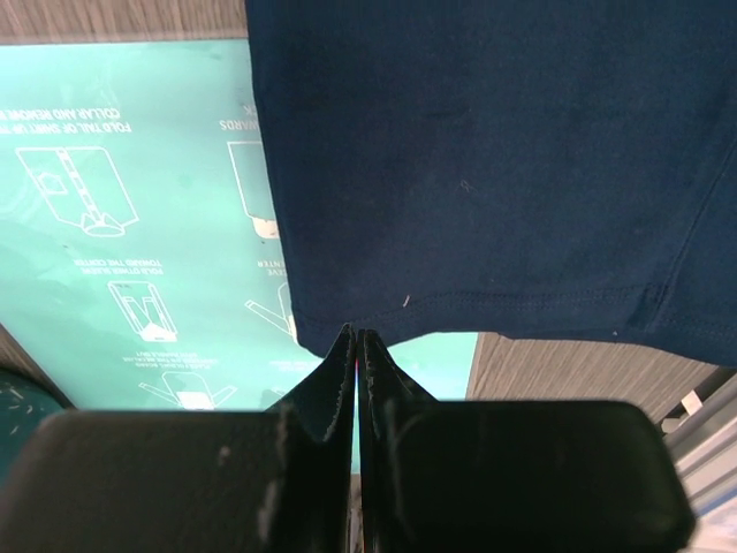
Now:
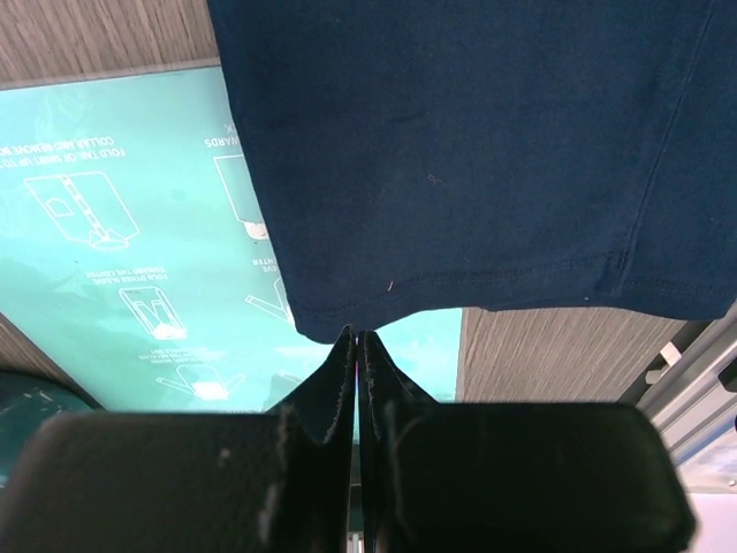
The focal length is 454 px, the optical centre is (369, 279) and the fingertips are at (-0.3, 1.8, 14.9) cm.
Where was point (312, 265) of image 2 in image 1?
[323, 269]
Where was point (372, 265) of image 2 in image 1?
[389, 276]
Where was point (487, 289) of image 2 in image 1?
[510, 314]
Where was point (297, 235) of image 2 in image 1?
[311, 234]
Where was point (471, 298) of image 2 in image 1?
[491, 323]
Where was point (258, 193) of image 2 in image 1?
[272, 183]
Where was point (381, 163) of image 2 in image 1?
[412, 162]
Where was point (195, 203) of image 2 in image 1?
[202, 192]
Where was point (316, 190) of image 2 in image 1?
[337, 186]
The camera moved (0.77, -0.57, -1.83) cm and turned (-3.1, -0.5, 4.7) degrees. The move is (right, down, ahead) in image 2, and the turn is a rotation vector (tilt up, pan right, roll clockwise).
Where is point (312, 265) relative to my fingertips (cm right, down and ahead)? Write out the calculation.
In image 1: (323, 269)
Lens distortion: small
Without the rotation = (323, 269) rotated by (3.1, 0.5, -4.7) degrees = (325, 248)
Parallax in y = 248 - 265 = -17 px
Pixels from centre = 248 - 279 = -31 px
Depth = (focal length × move down - pixels from centre × move ahead) / parallax = (454 × (-0.57) - (-31) × (-1.83)) / (-17) = (-258.78 - 56.73) / (-17) = -315.51 / (-17) = 18.6 cm
Right of the camera = (x - centre x) × depth / focal length = (312 - 369) × 18.6 / 454 = -2.3 cm
Down from the camera = (y - centre y) × depth / focal length = (265 - 279) × 18.6 / 454 = -0.6 cm
From the fingertips = (right, down, depth) - fingertips = (-2.3, -0.6, 18.6) - (-0.3, 1.8, 14.9) = (-2.0, -2.4, 3.7) cm
Between the fingers? no
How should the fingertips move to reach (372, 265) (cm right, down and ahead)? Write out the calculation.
In image 1: (389, 276)
Lens distortion: small
Without the rotation = (389, 276) rotated by (3.1, 0.5, -4.7) degrees = (392, 250)
Parallax in x = 392 - 372 = 20 px
Pixels from centre = 392 - 369 = 23 px
Depth = (focal length × move right - pixels from centre × move ahead) / parallax = (454 × 0.77 - 23 × (-1.83)) / 20 = (349.58 - (-42.09)) / 20 = 391.67 / 20 = 19.6 cm
Right of the camera = (x - centre x) × depth / focal length = (372 - 369) × 19.6 / 454 = 0.1 cm
Down from the camera = (y - centre y) × depth / focal length = (265 - 279) × 19.6 / 454 = -0.6 cm
From the fingertips = (right, down, depth) - fingertips = (0.1, -0.6, 19.6) - (-0.3, 1.8, 14.9) = (0.4, -2.4, 4.7) cm
Between the fingers? no
